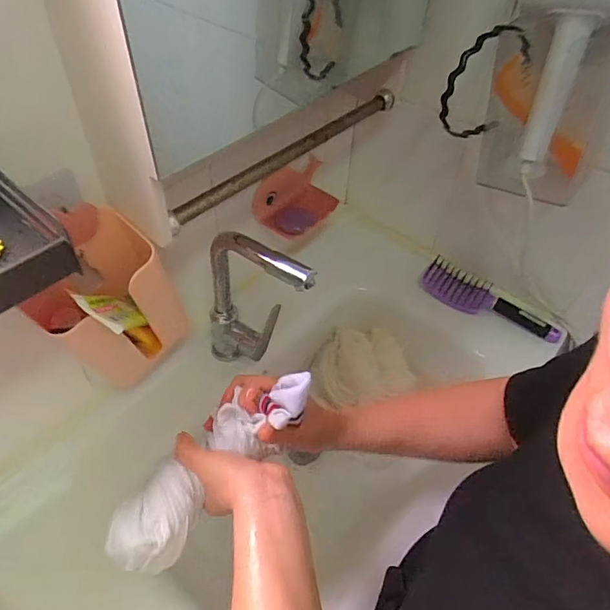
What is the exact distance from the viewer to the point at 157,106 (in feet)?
4.256

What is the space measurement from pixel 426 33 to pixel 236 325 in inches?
18.73

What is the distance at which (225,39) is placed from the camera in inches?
40.95

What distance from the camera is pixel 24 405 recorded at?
1.895ft

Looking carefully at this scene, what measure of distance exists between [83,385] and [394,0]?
75.2 centimetres

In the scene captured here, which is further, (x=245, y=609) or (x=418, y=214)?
(x=418, y=214)

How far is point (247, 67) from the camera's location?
1.157 meters

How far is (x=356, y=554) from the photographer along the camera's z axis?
587 millimetres

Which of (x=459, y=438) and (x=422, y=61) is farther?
(x=422, y=61)

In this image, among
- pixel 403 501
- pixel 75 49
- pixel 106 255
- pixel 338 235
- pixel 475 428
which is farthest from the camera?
pixel 338 235

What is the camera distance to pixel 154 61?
1143mm

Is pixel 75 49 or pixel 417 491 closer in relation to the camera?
pixel 75 49

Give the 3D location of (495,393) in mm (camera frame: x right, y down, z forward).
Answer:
(205, 95, 503)

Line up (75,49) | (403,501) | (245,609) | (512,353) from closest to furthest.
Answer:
(245,609), (75,49), (403,501), (512,353)

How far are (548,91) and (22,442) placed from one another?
75.8 cm

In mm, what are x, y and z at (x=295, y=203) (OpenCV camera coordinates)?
(-15, -165, 756)

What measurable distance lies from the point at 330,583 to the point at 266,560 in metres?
0.256

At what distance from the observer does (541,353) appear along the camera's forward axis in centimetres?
77.1

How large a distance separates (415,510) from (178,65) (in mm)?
1113

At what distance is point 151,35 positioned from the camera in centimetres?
105.9

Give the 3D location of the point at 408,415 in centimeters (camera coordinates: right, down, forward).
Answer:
(11.2, 11.9, 50.3)

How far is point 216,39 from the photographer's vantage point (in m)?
1.048

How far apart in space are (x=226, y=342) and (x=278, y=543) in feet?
1.213
